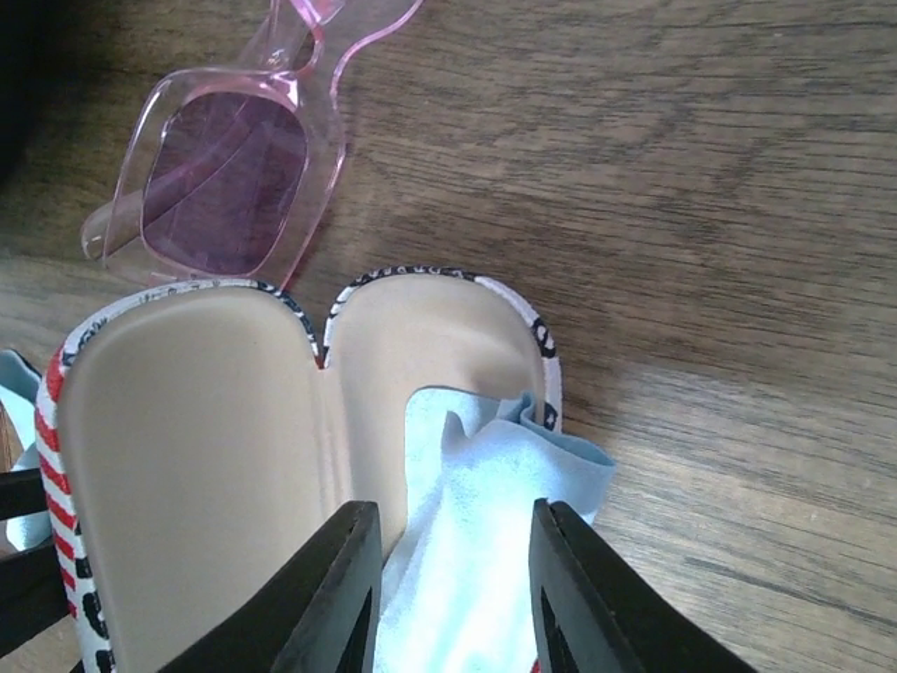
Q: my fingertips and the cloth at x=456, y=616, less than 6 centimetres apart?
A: yes
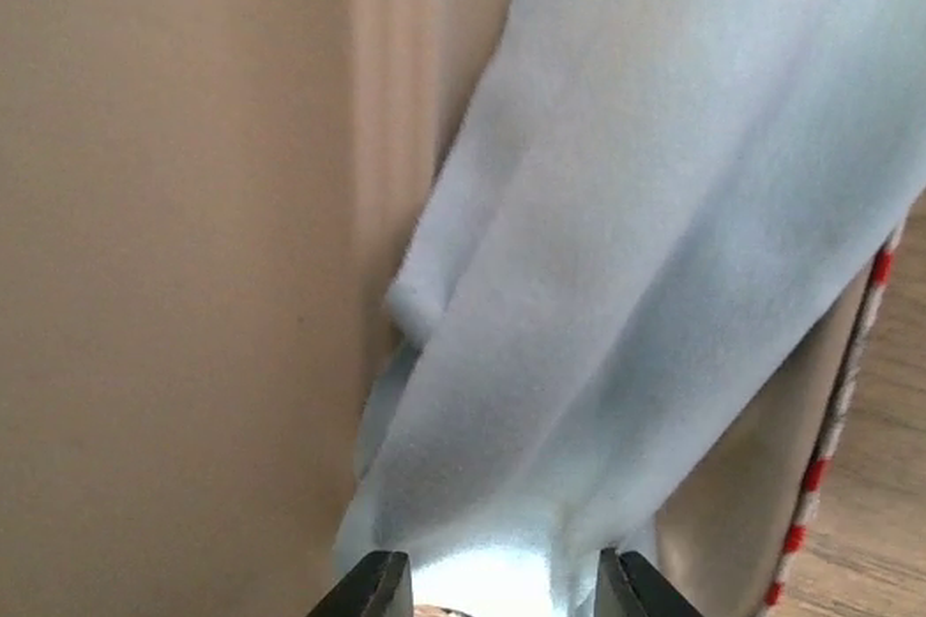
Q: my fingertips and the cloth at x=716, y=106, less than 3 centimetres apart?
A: no
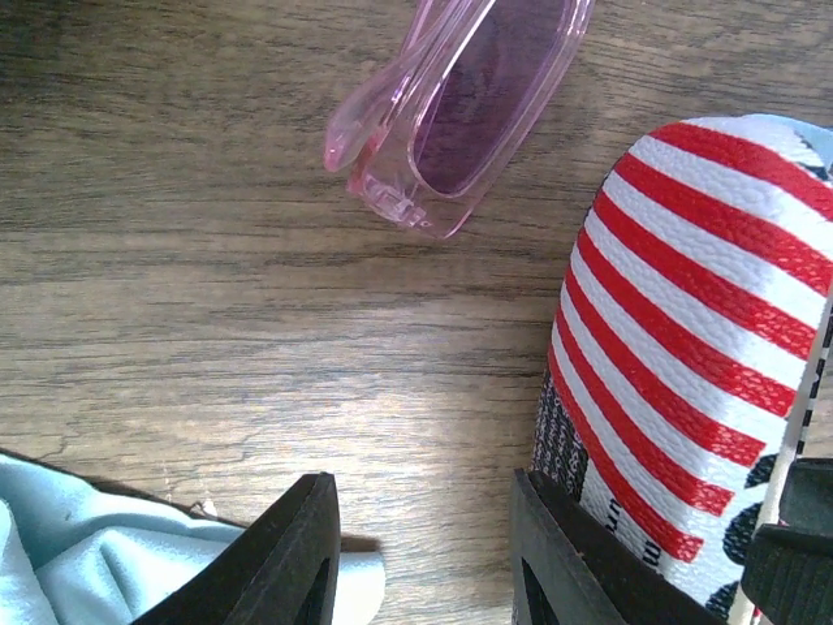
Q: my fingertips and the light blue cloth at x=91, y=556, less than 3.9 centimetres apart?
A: no
